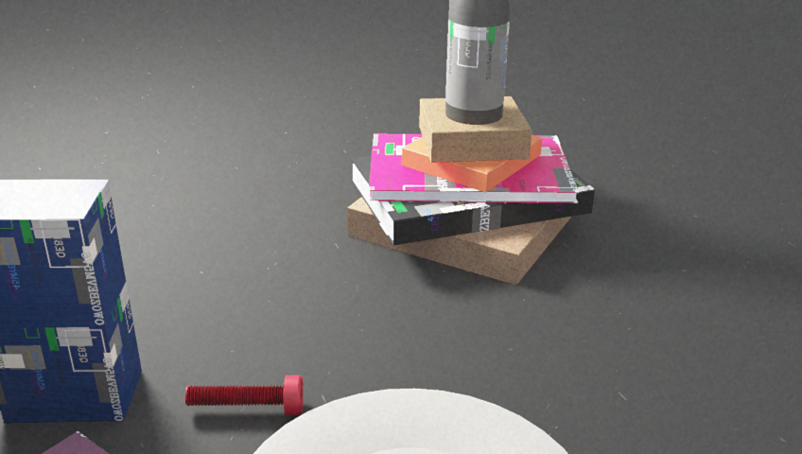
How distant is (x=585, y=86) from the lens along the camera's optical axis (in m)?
1.324

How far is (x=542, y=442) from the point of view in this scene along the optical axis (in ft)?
2.032

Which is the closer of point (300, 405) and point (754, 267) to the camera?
point (300, 405)

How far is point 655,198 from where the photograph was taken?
3.260 ft

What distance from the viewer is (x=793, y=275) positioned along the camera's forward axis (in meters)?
0.848

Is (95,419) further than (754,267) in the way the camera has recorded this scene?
No

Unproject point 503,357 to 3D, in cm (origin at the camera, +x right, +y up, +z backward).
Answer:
(8.8, -11.1, -73.0)

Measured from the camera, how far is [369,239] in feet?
2.939

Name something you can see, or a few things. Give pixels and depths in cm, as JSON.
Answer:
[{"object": "box", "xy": [63, 305], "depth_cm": 60.2}]

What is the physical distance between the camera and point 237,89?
129.9cm

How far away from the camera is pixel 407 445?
0.629 metres

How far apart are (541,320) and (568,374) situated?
78 millimetres

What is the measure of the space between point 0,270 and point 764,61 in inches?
49.98

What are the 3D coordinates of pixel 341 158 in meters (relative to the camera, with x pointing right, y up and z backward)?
(-0.075, 0.087, -1.083)

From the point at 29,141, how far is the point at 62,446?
0.642m

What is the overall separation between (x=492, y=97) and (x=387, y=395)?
32.7 centimetres

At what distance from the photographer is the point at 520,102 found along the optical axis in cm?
126.1

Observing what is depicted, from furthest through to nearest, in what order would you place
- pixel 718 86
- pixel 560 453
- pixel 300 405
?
pixel 718 86
pixel 300 405
pixel 560 453
